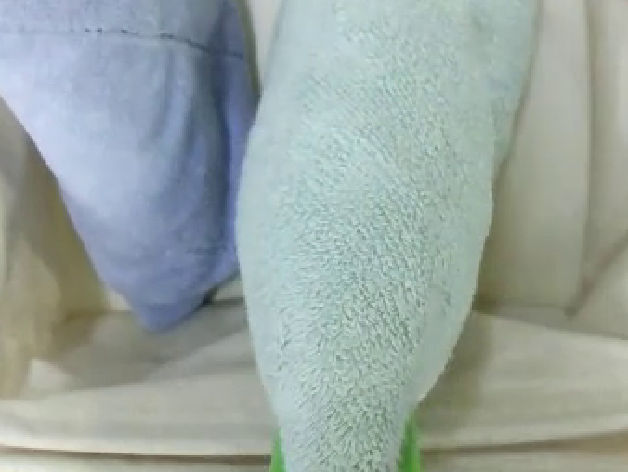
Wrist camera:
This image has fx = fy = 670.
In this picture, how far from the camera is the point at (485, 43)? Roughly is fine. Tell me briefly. Looks like 16 cm.
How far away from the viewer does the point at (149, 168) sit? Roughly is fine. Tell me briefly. Depth: 24 cm.
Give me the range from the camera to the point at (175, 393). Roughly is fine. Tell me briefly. Close to 23 cm.
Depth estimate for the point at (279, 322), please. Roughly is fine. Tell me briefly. 12 cm.
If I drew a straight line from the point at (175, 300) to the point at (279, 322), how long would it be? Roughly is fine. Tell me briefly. Roughly 18 cm.
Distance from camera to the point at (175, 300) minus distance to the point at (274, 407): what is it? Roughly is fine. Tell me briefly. Around 18 cm deeper.
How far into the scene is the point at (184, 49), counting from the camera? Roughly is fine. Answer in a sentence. Its depth is about 24 cm.
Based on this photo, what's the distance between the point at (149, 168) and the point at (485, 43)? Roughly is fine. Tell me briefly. ~13 cm
